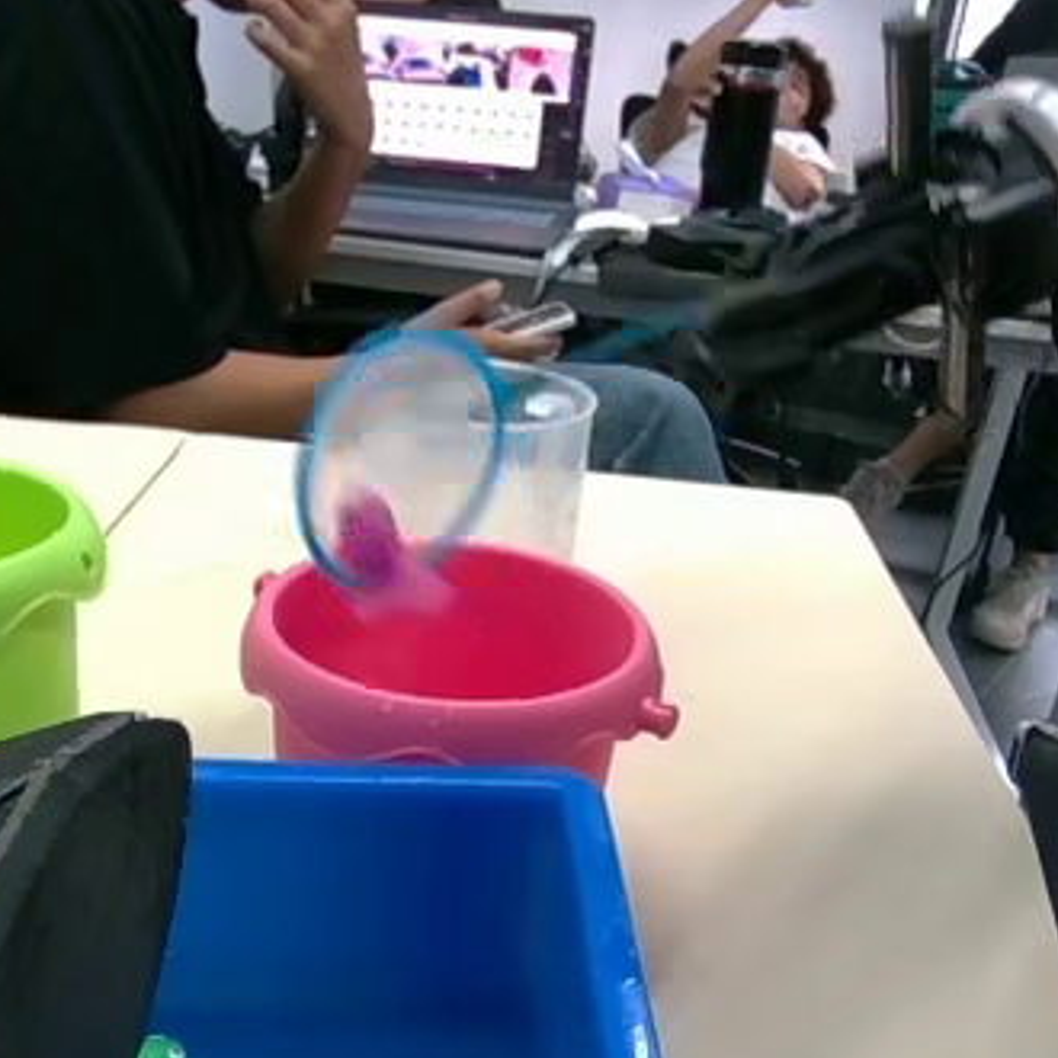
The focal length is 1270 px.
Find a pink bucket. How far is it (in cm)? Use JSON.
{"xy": [530, 671], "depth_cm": 38.0}
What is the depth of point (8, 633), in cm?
35.4
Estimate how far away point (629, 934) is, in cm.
25.0
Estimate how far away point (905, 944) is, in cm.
38.9
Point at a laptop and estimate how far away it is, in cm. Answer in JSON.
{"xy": [476, 88], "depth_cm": 141.2}
